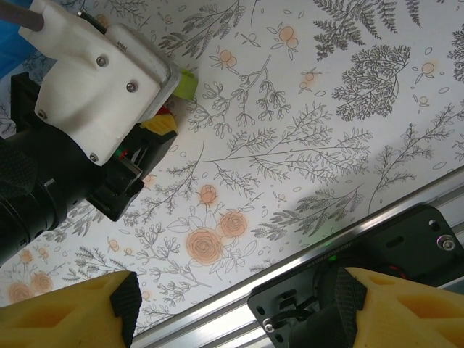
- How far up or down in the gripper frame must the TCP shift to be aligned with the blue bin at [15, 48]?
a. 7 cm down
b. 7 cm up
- b.
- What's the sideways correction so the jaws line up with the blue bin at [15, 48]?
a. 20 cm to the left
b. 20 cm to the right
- a.
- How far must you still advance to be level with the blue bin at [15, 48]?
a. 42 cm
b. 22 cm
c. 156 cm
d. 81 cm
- b.
